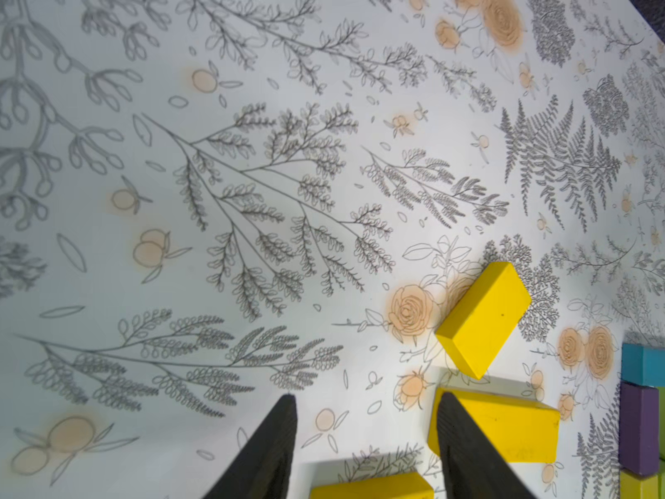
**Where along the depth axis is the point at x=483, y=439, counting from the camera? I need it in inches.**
2.7 in

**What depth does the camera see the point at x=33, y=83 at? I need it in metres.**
0.106 m

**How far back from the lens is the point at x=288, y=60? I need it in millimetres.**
134 mm

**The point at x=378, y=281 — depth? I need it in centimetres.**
14.4 cm

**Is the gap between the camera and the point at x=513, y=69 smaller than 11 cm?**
no

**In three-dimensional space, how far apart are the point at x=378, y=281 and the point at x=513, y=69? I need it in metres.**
0.177 m

